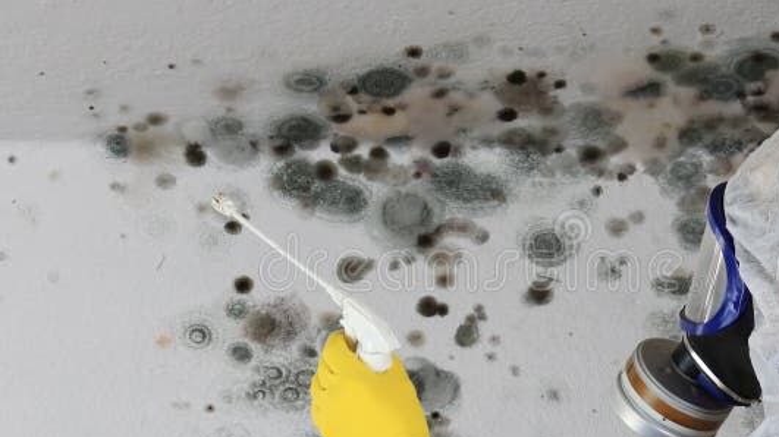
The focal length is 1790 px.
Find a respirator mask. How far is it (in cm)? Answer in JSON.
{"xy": [701, 354], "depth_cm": 171.3}
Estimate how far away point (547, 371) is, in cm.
214.9
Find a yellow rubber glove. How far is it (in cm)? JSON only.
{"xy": [367, 414], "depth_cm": 169.7}
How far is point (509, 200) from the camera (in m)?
2.194
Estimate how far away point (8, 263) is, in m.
2.092
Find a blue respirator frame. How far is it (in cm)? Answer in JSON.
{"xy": [731, 267], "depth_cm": 165.7}
